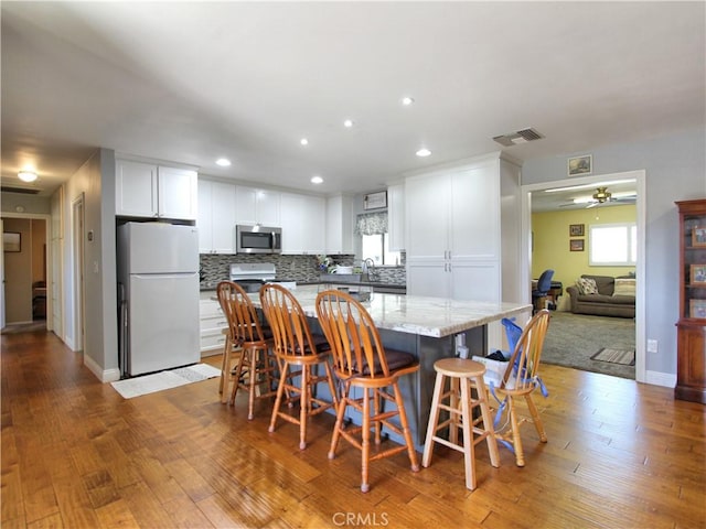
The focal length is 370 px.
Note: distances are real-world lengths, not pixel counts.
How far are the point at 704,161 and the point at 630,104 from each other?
4.17 feet

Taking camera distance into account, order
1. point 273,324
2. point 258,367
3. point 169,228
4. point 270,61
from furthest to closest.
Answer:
point 169,228 > point 258,367 > point 273,324 > point 270,61

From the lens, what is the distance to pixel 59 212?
569 cm

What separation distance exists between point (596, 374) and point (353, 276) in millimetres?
3407

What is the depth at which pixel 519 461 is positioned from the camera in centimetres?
209

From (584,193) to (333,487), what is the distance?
7.10 meters

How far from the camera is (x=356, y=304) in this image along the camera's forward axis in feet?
5.89

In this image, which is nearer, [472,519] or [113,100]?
[472,519]

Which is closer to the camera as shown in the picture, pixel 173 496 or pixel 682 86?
pixel 173 496

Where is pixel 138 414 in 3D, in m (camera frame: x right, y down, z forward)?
(-1.66, 1.17, 2.87)

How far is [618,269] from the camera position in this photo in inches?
328

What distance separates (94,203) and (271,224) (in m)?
2.23

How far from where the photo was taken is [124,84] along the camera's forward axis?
2361 millimetres

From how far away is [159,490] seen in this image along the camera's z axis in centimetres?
189

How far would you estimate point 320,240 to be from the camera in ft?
20.4

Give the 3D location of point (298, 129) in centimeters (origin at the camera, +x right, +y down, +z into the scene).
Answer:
(-47, -116, 317)

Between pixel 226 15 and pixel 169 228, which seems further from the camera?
pixel 169 228

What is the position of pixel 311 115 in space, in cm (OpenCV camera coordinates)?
(-32, -116, 287)

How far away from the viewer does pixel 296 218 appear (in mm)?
5871

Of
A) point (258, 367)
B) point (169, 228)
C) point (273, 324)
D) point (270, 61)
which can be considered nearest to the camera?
point (270, 61)

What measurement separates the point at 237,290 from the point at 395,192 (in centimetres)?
307

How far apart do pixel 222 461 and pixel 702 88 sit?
154 inches

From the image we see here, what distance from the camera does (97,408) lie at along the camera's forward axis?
3004mm
